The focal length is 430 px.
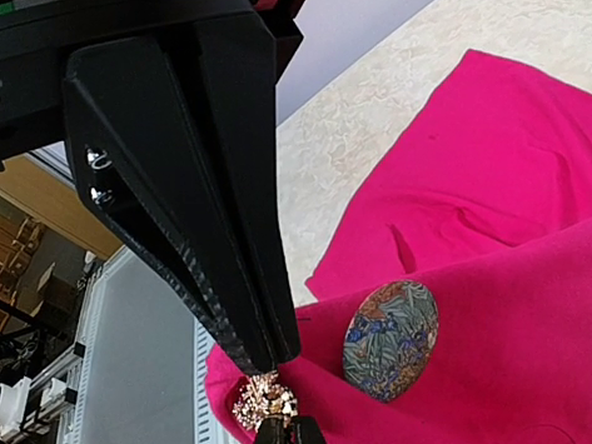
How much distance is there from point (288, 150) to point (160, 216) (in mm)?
590

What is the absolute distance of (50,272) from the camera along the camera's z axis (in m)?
3.55

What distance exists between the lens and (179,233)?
82 mm

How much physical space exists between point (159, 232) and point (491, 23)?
1.801ft

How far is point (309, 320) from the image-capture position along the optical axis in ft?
0.42

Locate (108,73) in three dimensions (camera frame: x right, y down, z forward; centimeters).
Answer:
(-3.7, -2.9, 7.5)

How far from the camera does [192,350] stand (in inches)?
21.35

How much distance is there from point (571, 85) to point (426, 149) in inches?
6.93

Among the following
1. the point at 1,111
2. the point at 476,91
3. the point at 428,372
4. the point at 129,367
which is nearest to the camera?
the point at 1,111

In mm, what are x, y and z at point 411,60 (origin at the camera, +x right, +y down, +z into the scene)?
(167, -230, 567)

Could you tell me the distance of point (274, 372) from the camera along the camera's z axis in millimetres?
97

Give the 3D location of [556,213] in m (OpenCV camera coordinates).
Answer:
(0.214, -0.006, 0.306)

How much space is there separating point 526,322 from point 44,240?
18.858ft

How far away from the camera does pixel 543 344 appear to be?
170 mm

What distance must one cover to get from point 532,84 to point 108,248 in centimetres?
173.4

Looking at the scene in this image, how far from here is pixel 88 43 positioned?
2.91 inches

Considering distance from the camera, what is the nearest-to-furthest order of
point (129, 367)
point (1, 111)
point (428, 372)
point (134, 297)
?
1. point (1, 111)
2. point (428, 372)
3. point (129, 367)
4. point (134, 297)

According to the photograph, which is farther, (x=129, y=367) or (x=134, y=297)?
(x=134, y=297)

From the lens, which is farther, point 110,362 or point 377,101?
point 110,362

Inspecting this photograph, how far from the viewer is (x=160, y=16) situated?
82 mm

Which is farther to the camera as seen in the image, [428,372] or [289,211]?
[289,211]

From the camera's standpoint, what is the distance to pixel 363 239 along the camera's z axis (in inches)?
17.53

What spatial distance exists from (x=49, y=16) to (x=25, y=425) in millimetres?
1047
